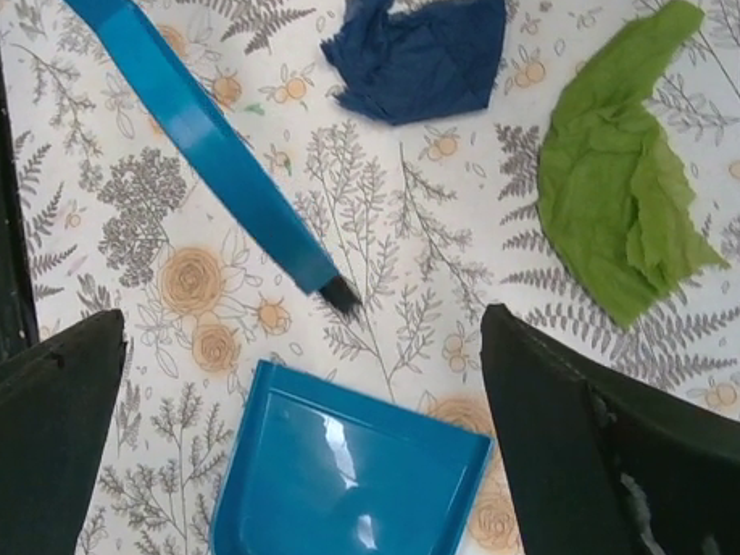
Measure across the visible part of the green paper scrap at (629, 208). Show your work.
Actual span ≈ 13.8 cm
Edges: (614, 38), (639, 314)
Span in the image = sqrt((639 - 614)^2 + (314 - 38)^2) = 277 px
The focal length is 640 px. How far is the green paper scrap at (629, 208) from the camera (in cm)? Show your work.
Distance = focal length * actual span / span in the image = 640 * 13.8 / 277 = 31.9 cm
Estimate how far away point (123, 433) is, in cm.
37.0
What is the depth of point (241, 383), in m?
0.355
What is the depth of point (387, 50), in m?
0.349
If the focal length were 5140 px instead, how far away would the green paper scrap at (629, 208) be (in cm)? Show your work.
Distance = focal length * actual span / span in the image = 5140 * 13.8 / 277 = 256.1 cm
